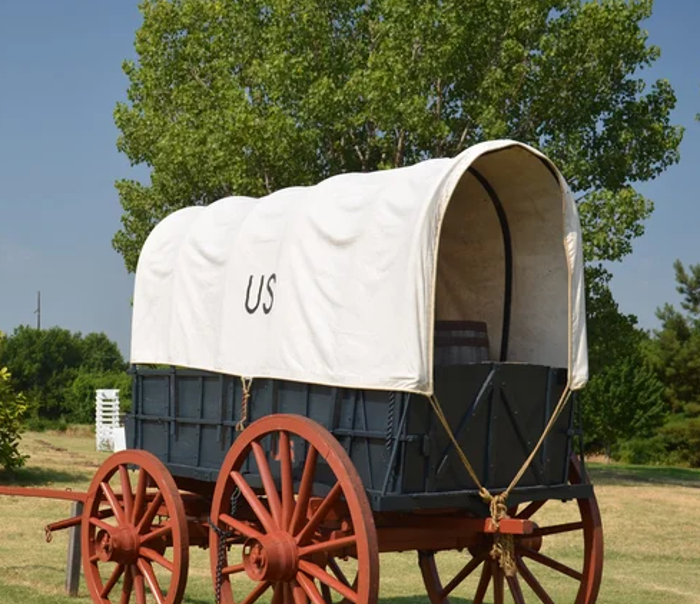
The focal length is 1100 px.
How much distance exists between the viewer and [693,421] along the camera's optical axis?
47.2m

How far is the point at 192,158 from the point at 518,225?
18.1 meters

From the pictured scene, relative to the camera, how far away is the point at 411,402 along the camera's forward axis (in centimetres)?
626

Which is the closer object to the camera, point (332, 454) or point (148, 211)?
point (332, 454)

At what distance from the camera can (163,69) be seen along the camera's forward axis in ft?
92.1

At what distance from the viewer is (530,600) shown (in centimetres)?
1115

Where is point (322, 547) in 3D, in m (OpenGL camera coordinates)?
(-0.16, -1.40, -6.24)

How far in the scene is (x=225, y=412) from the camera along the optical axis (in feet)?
25.4

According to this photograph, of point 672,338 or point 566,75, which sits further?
point 672,338

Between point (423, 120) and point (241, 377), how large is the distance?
54.6 feet

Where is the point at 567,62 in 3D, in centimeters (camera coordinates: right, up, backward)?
(499, 550, -2528)

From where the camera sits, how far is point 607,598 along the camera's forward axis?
11.1 meters

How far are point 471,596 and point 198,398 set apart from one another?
183 inches

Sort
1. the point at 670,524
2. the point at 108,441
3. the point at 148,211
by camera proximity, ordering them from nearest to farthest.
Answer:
1. the point at 670,524
2. the point at 148,211
3. the point at 108,441

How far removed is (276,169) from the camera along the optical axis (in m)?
24.5

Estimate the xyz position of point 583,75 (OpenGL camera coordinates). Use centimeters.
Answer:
(540, 525, -2549)

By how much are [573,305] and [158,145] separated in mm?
19535

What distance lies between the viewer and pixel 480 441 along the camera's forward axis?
21.8ft

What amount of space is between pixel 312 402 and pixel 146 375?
212 centimetres

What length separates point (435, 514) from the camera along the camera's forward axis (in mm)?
7143

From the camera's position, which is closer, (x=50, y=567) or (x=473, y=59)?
(x=50, y=567)

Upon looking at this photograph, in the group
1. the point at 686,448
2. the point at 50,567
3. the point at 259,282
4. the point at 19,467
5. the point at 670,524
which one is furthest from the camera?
the point at 686,448

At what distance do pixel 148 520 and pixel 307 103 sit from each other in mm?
17440
